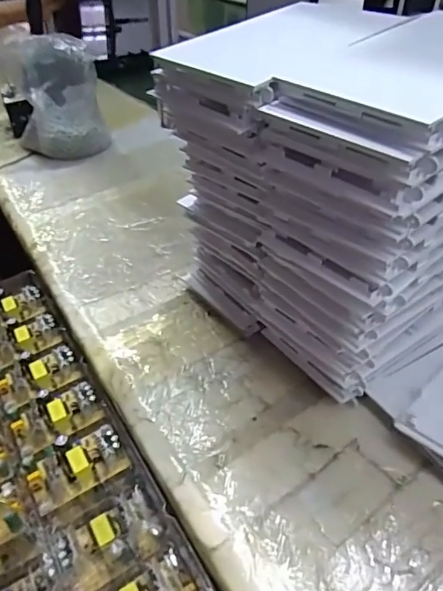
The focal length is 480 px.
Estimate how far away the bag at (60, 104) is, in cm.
93.1
